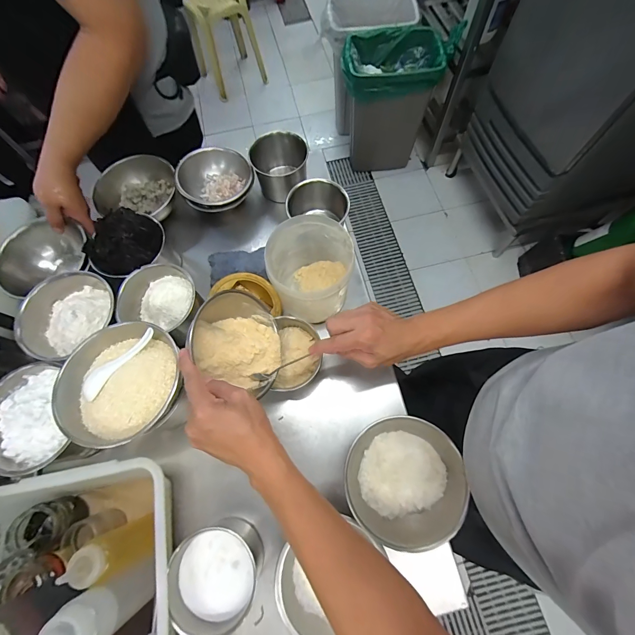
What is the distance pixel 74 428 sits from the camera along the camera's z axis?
408mm

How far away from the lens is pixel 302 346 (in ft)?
1.73

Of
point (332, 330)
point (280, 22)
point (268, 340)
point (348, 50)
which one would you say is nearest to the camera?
point (332, 330)

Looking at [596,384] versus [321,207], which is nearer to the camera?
[596,384]

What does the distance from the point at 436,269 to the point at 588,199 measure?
63.7 cm

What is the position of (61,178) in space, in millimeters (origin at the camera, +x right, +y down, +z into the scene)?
(-467, -253, 566)

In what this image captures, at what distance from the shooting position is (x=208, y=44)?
1698 mm

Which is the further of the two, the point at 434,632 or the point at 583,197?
the point at 583,197

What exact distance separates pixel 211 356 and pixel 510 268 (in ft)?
5.08

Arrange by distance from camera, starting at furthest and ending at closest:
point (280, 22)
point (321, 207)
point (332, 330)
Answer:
1. point (280, 22)
2. point (321, 207)
3. point (332, 330)

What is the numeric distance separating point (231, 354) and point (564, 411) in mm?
388

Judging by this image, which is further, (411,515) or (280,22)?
(280,22)

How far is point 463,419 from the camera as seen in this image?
1.551 feet

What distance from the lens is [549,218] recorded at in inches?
51.96

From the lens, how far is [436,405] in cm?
57.8

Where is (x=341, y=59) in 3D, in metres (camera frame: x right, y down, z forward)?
(0.099, -1.055, 1.273)

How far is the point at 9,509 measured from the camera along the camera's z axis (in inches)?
17.68

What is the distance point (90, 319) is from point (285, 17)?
8.011 feet

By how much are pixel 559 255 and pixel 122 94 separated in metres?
1.54

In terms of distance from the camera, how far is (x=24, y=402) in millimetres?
468

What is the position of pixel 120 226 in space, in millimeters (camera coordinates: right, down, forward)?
(-347, -161, 548)

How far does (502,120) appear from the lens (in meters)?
1.19

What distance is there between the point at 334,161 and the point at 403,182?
40.9 cm
